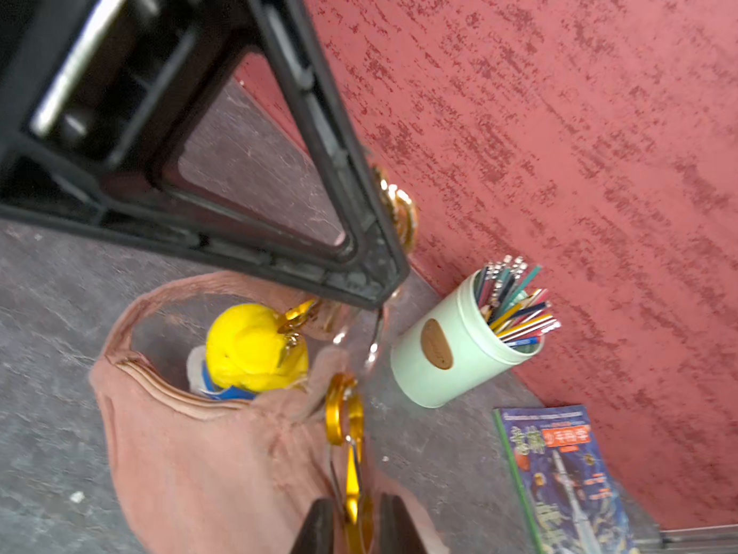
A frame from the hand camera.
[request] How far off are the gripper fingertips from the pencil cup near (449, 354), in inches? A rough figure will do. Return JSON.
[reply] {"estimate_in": 13}
